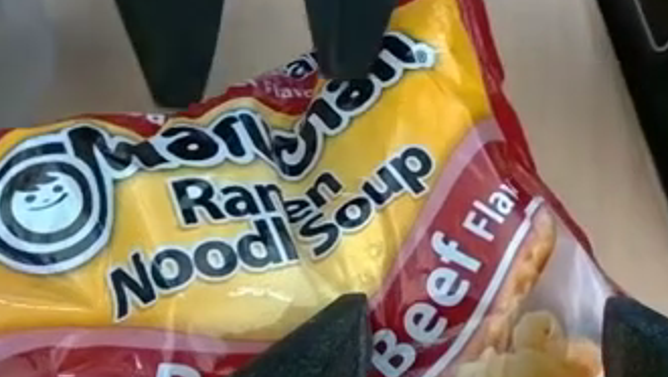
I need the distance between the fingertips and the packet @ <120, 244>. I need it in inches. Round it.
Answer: 2 inches
